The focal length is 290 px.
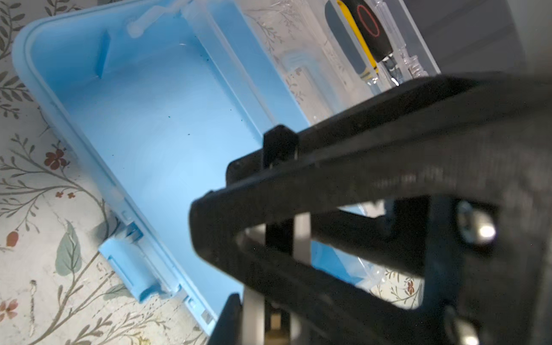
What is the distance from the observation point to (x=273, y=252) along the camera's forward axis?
0.256 ft

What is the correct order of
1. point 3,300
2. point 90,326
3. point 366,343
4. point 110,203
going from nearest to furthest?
point 366,343 < point 110,203 < point 3,300 < point 90,326

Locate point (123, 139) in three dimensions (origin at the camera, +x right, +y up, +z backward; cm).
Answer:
(-11.9, 2.5, -22.3)

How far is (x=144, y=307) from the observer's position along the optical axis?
217 millimetres

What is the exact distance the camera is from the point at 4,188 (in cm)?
18.2

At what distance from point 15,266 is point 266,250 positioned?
0.622 ft

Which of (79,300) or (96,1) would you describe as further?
(96,1)

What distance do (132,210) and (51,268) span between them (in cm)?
8.4

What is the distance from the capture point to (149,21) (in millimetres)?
186

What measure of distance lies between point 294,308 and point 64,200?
19.5cm

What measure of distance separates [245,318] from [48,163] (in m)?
0.190

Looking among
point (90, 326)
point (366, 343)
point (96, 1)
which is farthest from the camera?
point (96, 1)

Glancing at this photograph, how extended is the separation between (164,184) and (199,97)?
8.4cm

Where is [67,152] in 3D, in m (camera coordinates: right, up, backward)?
(-0.148, 0.014, -0.203)

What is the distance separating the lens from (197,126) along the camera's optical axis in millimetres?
262

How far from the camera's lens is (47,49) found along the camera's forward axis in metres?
0.154

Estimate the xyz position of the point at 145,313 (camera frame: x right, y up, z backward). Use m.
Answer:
(-0.094, -0.094, -0.217)

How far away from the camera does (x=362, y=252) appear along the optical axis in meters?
0.107

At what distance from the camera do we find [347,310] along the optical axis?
6.9 centimetres

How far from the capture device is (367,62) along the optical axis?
0.228 meters

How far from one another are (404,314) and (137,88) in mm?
242

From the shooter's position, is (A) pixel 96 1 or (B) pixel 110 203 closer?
(B) pixel 110 203

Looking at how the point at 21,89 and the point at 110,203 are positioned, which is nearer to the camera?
the point at 110,203
